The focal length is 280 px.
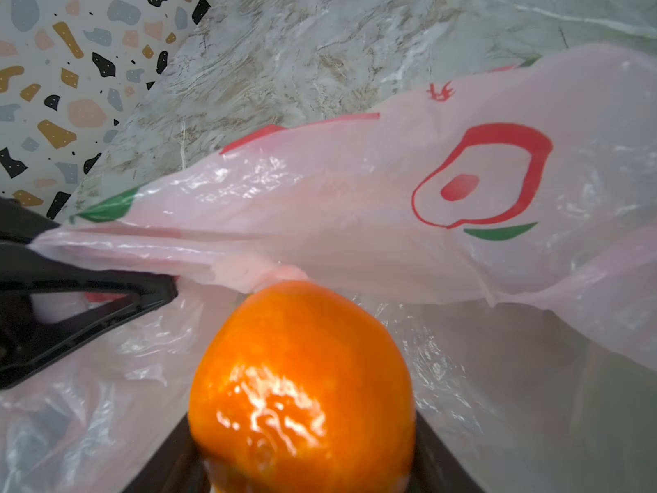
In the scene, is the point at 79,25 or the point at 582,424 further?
the point at 79,25

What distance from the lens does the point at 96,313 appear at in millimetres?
116

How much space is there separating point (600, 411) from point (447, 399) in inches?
3.60

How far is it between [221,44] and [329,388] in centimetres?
60.7

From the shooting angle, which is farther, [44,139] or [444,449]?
[44,139]

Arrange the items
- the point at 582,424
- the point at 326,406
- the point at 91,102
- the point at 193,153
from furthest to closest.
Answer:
the point at 91,102
the point at 193,153
the point at 582,424
the point at 326,406

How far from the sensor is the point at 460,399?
221 millimetres

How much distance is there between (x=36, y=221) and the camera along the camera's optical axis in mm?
98

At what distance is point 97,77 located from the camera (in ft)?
1.583

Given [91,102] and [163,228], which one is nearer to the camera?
[163,228]

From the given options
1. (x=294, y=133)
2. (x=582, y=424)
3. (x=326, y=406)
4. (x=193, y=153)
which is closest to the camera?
(x=326, y=406)

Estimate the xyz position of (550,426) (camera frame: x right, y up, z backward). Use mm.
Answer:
(150, -115, -205)

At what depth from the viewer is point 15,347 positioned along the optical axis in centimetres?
10.2

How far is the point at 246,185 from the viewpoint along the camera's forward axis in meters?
0.113

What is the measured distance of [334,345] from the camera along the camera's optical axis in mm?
70

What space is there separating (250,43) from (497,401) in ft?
1.850

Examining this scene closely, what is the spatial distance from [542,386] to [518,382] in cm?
1.5

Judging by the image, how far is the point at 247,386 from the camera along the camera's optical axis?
0.220 feet

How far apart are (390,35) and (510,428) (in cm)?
42.1

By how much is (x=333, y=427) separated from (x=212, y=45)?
0.629 m

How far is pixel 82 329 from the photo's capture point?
11.2 centimetres

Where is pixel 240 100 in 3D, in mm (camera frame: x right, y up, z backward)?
(-139, 212, -419)

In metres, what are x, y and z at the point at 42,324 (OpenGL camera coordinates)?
(-0.126, -0.032, -0.109)
